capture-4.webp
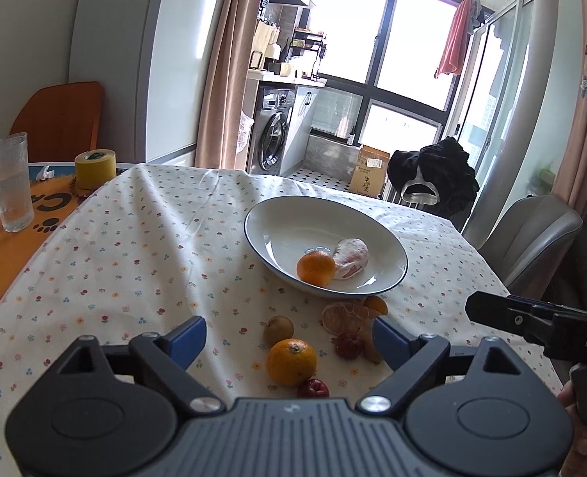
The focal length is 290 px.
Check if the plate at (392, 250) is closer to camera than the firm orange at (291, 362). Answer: no
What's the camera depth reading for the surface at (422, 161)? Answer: around 1.20m
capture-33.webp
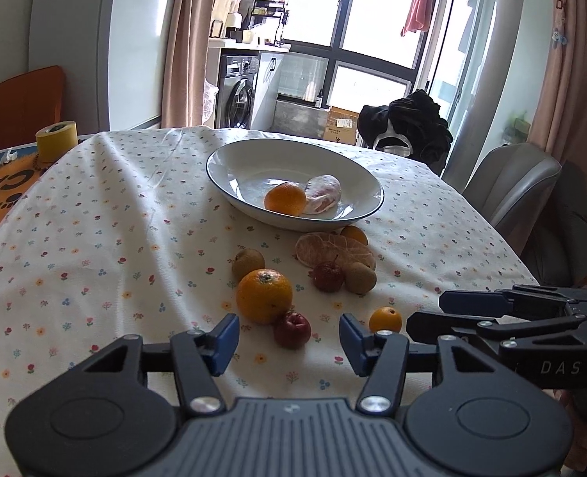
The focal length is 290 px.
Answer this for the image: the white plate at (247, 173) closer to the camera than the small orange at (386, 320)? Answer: no
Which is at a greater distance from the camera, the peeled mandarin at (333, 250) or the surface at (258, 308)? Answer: the peeled mandarin at (333, 250)
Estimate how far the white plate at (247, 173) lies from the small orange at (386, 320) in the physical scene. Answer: around 0.25m
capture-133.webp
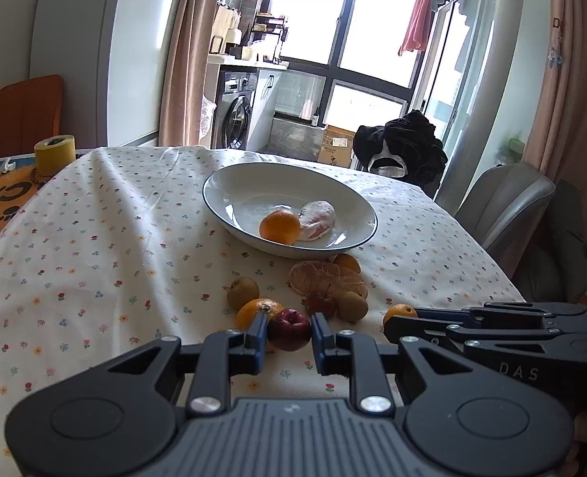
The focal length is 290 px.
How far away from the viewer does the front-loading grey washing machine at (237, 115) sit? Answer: around 1.84m
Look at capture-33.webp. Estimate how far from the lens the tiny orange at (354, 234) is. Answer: around 0.28m
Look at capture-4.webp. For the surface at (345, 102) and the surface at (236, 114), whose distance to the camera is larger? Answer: the surface at (345, 102)
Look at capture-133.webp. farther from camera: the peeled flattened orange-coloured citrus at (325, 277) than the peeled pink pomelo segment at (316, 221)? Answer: no
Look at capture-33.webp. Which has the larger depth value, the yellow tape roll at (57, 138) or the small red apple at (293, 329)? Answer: the yellow tape roll
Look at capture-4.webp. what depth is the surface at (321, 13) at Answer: around 2.26m
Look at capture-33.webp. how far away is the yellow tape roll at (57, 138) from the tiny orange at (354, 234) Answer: around 0.48m
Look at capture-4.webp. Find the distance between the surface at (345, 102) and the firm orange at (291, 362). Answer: around 2.92m
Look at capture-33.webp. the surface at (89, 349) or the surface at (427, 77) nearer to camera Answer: the surface at (89, 349)
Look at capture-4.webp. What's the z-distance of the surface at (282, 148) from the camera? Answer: around 2.19m
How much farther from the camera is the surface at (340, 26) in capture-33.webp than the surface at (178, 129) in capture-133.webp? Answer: 1.02m
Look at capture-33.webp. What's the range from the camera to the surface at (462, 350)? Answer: around 0.08m
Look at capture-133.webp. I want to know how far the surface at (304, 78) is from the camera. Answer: around 2.59m
